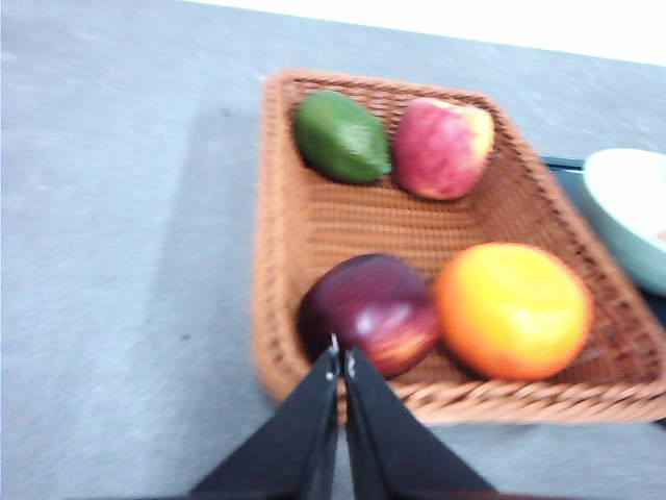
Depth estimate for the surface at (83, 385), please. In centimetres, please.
About 23.2cm.
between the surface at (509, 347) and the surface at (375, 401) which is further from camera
The surface at (509, 347).
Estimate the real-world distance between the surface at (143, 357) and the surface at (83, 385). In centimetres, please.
About 2.9cm.
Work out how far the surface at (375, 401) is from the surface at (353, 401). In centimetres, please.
About 0.5cm.
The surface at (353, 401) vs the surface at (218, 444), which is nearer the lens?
The surface at (353, 401).
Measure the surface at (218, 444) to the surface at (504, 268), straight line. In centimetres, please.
About 16.2cm.
